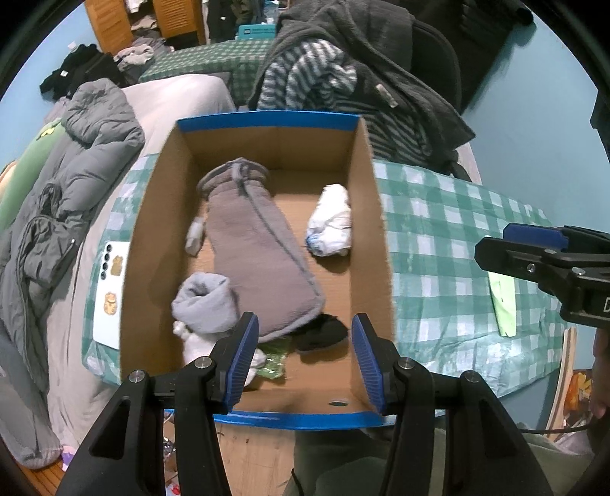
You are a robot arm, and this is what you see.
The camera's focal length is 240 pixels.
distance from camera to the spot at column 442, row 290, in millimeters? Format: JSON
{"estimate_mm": 287}
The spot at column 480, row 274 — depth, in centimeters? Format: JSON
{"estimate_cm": 29.7}
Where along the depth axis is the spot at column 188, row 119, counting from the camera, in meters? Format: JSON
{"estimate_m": 0.221}
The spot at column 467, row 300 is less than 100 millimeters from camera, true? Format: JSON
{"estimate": false}
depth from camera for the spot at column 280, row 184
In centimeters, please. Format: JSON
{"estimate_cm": 32.1}
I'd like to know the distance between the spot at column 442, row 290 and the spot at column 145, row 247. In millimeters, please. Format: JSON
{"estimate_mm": 371}
